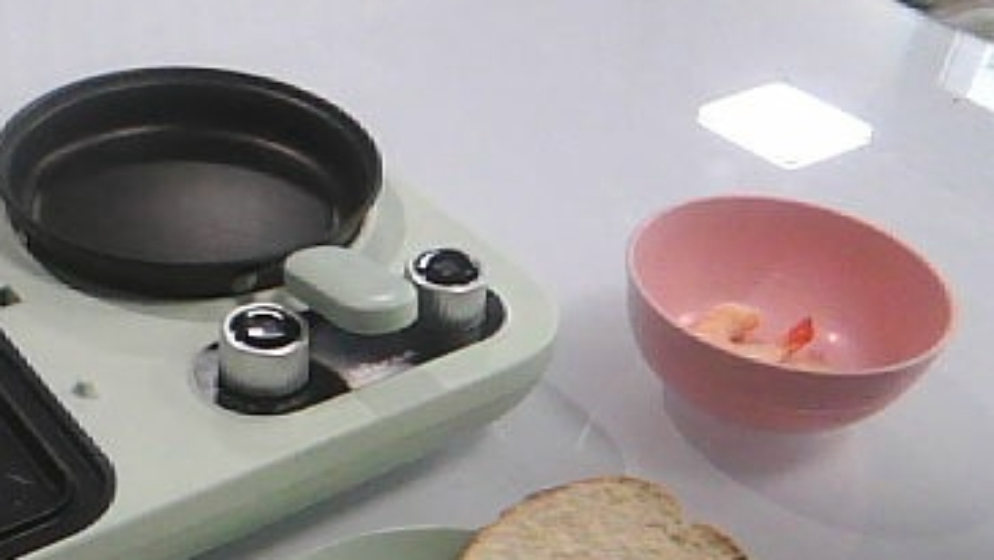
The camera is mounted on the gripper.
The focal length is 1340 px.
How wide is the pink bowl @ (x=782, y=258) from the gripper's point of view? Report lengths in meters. About 0.134 metres
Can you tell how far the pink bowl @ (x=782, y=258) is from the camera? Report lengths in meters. About 0.622 metres
